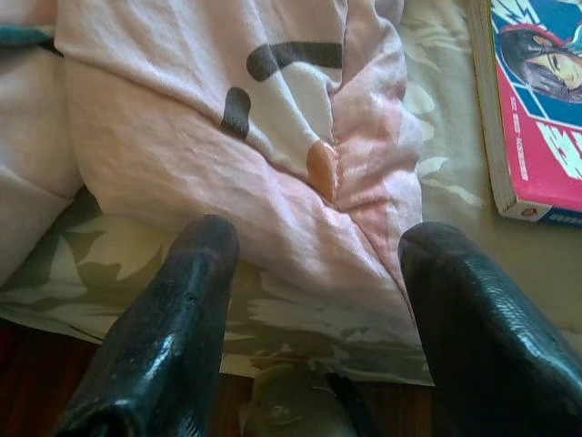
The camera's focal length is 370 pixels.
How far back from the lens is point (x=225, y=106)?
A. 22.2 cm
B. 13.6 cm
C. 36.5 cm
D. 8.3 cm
B. 13.6 cm
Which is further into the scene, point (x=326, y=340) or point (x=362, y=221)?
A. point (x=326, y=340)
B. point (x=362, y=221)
A. point (x=326, y=340)
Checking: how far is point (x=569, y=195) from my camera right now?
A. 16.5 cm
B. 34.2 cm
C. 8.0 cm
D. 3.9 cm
A. 16.5 cm
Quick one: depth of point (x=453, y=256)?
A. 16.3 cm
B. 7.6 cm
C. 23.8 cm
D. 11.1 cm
B. 7.6 cm
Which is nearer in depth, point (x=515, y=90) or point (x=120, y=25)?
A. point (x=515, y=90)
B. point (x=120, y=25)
B. point (x=120, y=25)
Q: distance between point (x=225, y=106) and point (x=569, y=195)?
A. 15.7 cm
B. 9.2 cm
A. 15.7 cm
